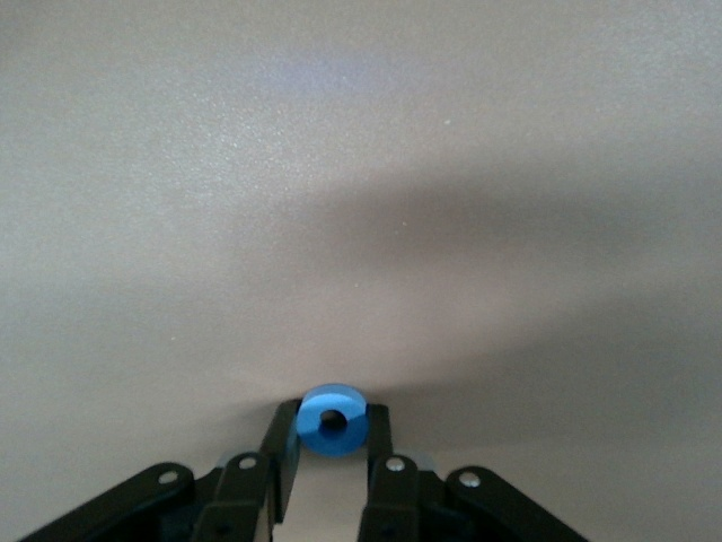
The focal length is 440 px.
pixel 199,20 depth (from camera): 136 millimetres
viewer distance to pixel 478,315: 147 millimetres
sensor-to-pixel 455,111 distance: 136 millimetres
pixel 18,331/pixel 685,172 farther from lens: pixel 18,331
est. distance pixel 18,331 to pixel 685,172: 236 millimetres
